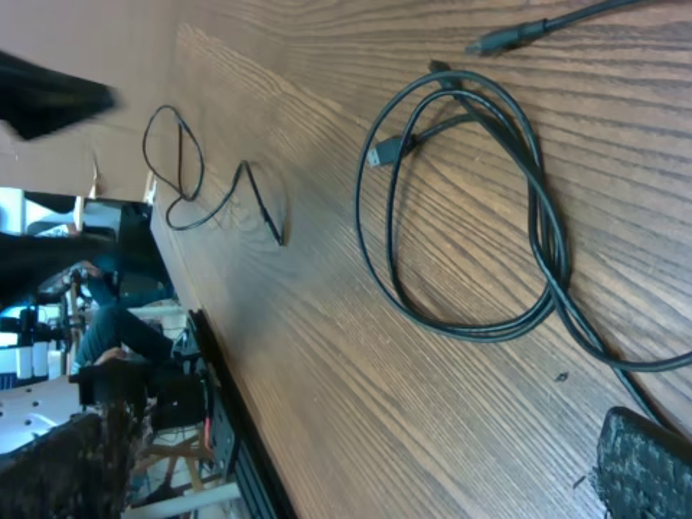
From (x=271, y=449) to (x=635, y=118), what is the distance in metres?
0.46

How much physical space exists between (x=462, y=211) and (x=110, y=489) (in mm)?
239

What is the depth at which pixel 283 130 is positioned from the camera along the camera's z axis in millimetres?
499

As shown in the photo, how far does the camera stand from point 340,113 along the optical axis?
0.40m

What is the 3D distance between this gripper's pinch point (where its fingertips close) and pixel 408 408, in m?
0.24

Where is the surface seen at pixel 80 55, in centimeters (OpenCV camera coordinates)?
(-46.6, -36.0, 84.7)

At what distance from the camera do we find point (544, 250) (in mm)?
235

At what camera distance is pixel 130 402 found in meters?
0.52

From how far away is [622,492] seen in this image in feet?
0.27

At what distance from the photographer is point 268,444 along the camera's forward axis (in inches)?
20.28

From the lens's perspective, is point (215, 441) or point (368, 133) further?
point (215, 441)

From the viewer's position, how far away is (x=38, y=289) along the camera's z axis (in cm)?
25.3

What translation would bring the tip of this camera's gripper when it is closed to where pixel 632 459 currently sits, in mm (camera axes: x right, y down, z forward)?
(45, 1, -15)

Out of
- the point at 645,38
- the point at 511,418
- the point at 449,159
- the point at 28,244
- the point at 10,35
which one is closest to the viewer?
the point at 645,38

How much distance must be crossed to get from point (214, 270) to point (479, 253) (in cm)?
48.5

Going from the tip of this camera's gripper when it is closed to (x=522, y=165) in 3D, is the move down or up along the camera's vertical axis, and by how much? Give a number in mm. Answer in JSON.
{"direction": "up", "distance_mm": 84}

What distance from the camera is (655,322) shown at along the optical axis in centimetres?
19.2

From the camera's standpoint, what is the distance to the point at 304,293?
45.4cm

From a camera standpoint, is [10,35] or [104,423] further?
[10,35]

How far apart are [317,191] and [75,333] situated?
2.36m

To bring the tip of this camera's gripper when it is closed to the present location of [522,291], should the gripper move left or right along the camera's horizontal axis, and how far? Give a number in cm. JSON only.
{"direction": "right", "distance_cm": 9.0}

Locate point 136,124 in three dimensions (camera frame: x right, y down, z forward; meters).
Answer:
(-0.406, -0.263, 0.932)

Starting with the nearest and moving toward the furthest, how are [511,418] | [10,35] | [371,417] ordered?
[511,418] < [371,417] < [10,35]

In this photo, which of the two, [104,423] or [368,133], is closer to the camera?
[104,423]

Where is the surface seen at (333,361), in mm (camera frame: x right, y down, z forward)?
(-10, 88, 407)

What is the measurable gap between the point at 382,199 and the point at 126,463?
281mm

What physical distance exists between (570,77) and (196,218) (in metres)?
0.63
